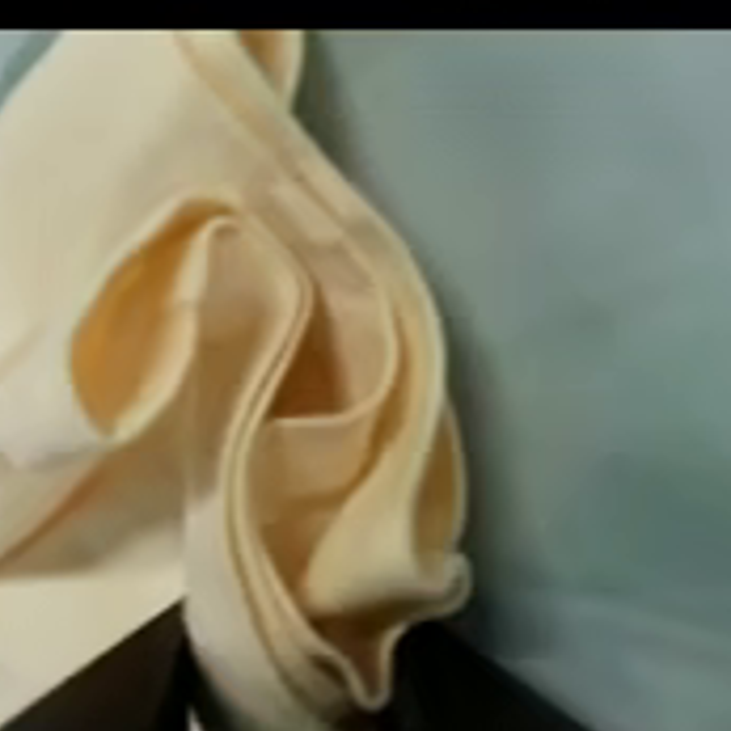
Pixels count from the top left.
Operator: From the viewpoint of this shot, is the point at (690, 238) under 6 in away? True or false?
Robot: True.
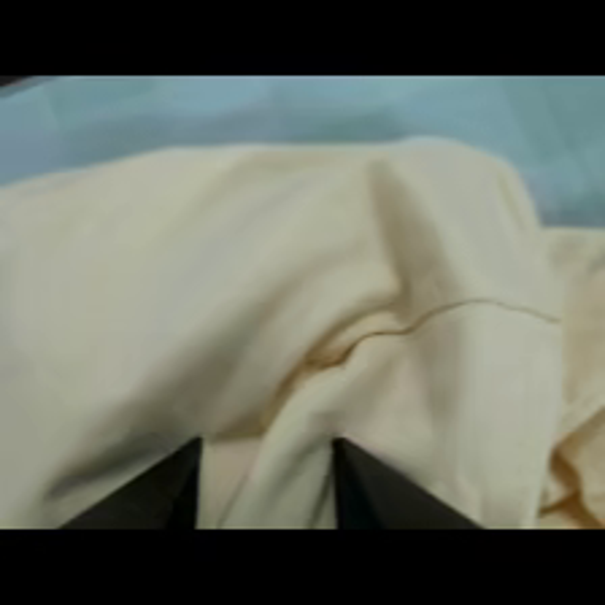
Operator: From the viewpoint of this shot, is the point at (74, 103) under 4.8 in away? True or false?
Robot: False.
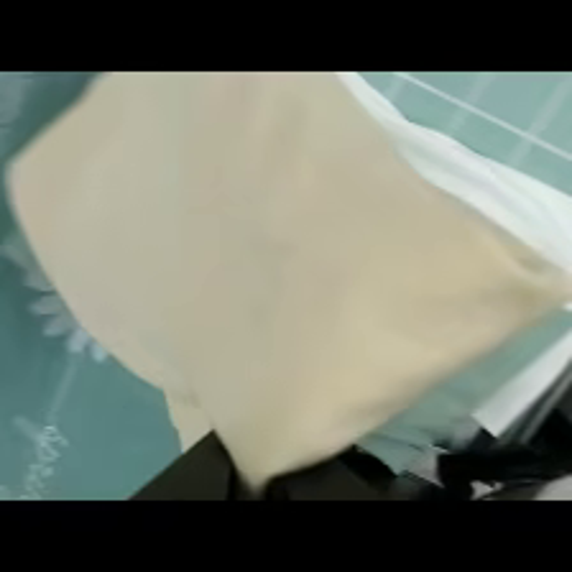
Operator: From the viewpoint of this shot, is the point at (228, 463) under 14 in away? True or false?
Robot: True.
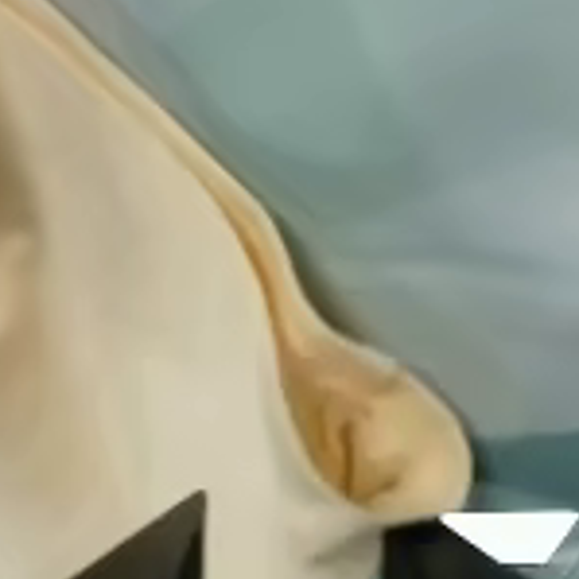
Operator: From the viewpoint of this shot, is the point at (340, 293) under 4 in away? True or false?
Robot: False.
